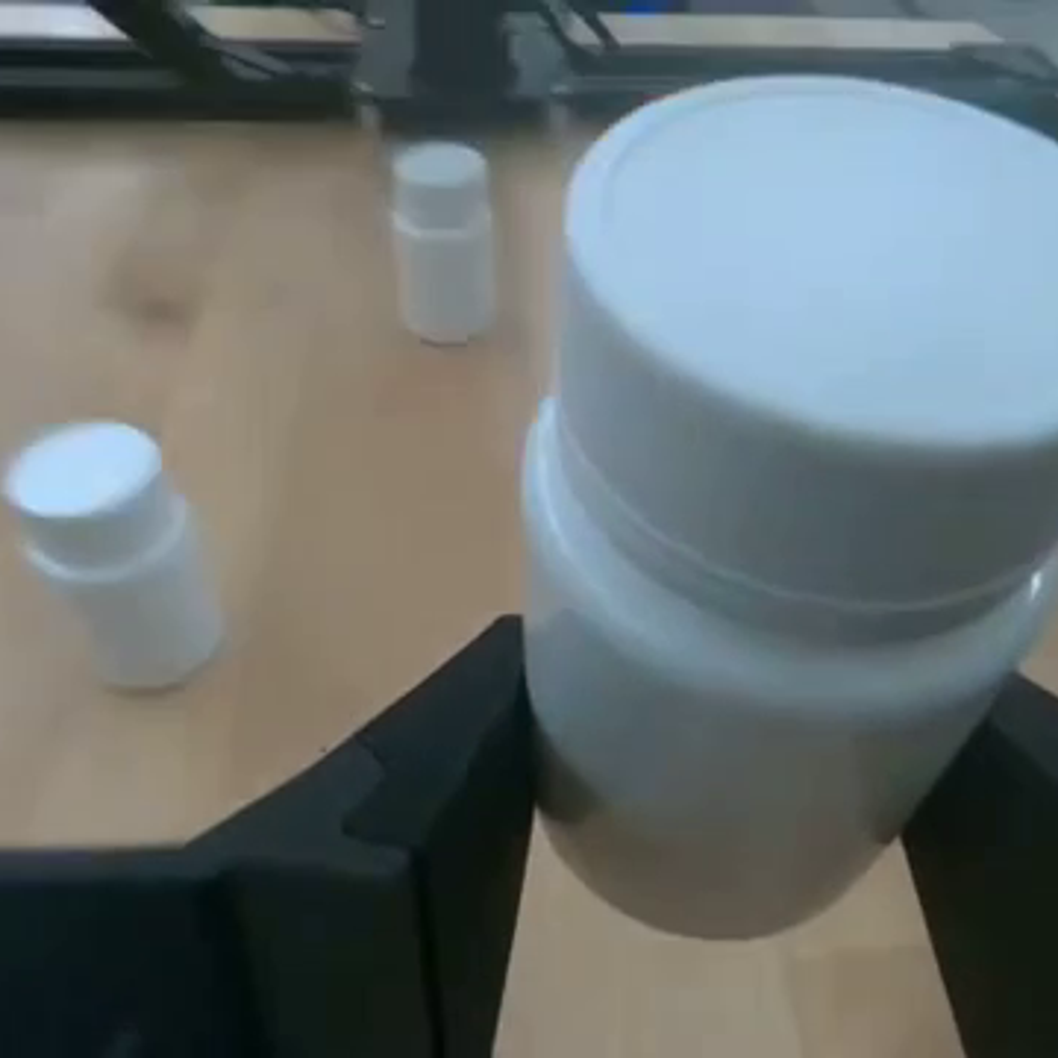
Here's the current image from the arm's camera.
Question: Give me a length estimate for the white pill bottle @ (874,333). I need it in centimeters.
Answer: 7.6 centimetres

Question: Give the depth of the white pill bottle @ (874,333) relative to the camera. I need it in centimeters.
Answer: 5.4 centimetres

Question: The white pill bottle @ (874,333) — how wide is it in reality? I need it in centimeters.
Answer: 3.9 centimetres

